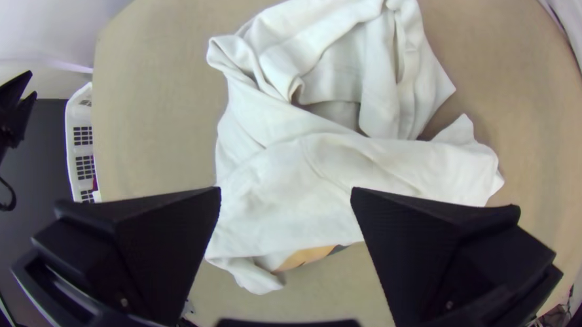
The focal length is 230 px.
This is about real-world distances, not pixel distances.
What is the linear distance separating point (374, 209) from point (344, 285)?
0.723ft

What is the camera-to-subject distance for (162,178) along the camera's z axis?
0.331 meters

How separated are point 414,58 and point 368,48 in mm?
36

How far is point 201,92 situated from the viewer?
274 millimetres

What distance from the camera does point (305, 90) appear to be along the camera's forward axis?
0.150 meters

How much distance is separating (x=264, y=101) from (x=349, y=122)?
6.4cm

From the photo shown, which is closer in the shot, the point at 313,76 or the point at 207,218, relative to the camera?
the point at 207,218

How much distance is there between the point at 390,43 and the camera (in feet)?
0.419

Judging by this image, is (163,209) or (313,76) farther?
(313,76)

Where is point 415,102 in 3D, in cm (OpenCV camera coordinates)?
(10.2, -4.7, 15.9)

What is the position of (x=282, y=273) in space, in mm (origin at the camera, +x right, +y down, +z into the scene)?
(-11, 151, 283)

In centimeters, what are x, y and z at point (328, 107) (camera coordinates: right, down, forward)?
(2.7, -4.0, 15.9)

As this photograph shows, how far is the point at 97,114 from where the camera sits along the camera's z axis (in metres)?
0.404

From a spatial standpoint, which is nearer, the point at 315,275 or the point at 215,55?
the point at 215,55

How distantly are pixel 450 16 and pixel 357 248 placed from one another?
0.285 metres

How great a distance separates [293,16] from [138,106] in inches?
13.33

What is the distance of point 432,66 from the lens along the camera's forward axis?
0.148m

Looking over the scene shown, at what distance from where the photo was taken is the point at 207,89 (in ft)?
0.886

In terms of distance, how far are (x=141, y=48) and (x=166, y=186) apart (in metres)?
0.260

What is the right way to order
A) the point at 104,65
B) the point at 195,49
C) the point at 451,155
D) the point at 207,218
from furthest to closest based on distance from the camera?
the point at 104,65 > the point at 195,49 > the point at 451,155 > the point at 207,218

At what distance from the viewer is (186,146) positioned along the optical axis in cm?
29.8

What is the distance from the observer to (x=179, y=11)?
267 mm

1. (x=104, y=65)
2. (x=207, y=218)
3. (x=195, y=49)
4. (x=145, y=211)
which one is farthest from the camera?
(x=104, y=65)
